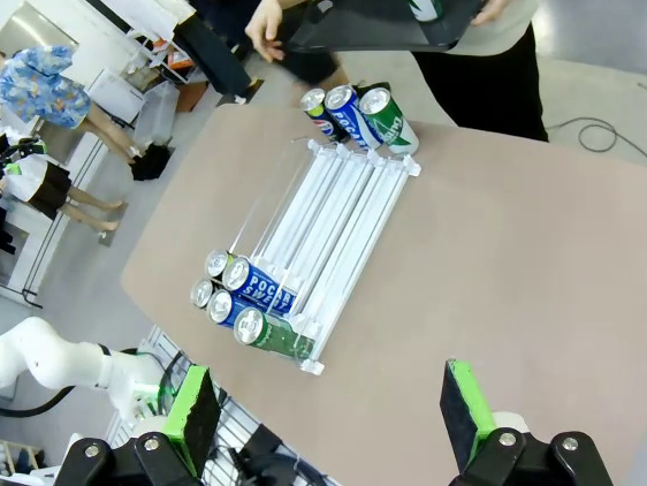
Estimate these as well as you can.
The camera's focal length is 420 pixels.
Pixel [143, 43] sits 3.13 m from the camera.
The depth of pixel [46, 285] is 3.63 m.
When pixel [190, 172] and pixel [29, 452] are compared by distance to the camera, the closer is pixel [190, 172].
The straight-line distance between pixel [190, 172] and pixel [46, 285] is 3.60 m.
The 3D distance between pixel [48, 221] and pixel [112, 88] comes to 1.46 m.
In camera coordinates, pixel [48, 221] has a depth of 3.60 m.
In this image, the depth of pixel [76, 481] is roughly 0.08 m.
